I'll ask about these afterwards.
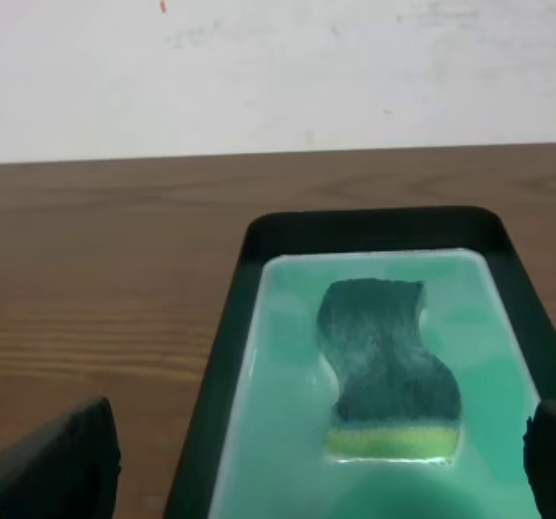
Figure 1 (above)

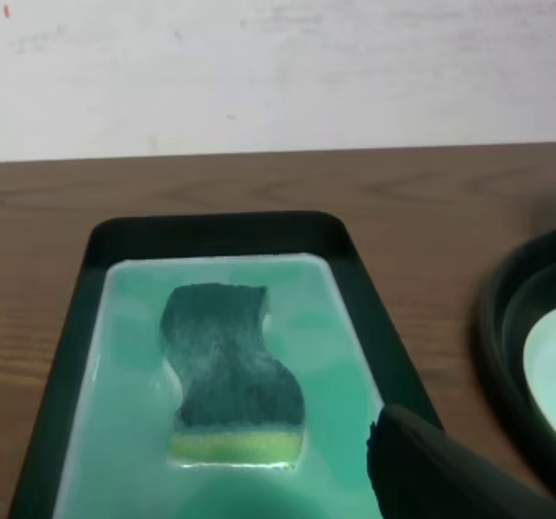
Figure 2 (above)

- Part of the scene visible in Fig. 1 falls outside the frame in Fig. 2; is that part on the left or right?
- Left.
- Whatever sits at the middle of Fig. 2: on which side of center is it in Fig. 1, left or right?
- Right.
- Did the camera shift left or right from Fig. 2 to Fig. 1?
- Left.
